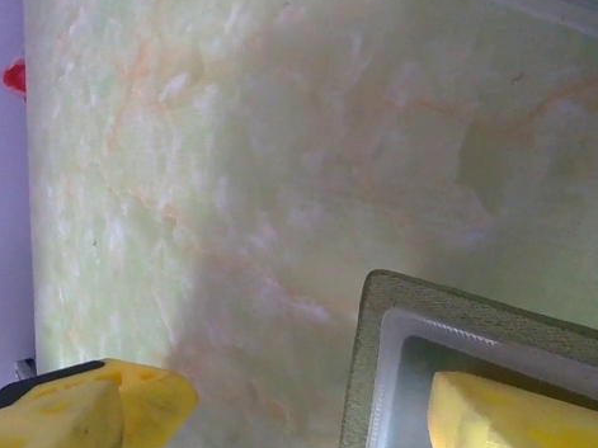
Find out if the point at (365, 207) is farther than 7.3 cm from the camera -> yes
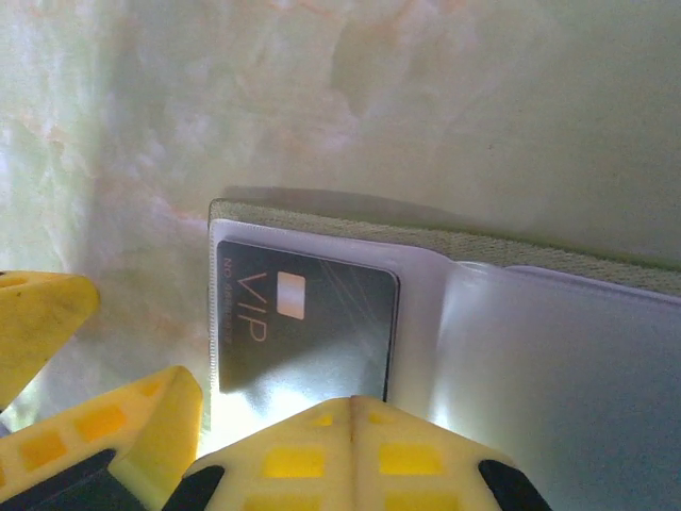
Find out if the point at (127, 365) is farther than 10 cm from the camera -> yes
